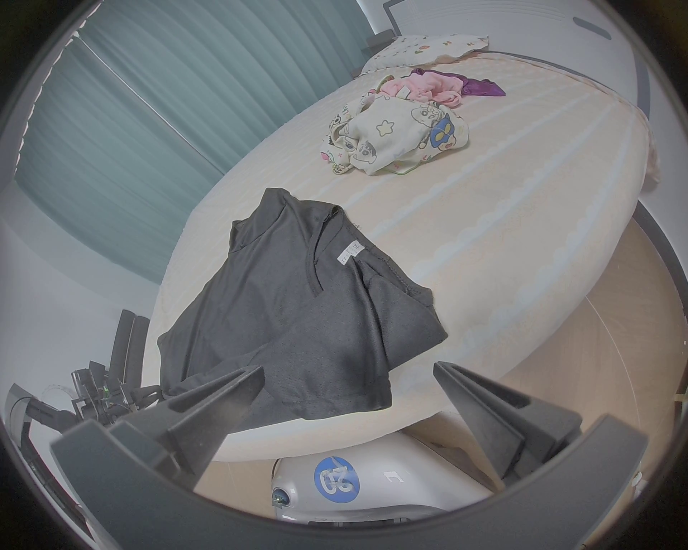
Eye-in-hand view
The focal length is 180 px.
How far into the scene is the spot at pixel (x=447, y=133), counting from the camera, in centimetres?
18.7 centimetres
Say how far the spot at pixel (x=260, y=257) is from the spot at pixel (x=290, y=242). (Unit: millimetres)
64 millimetres
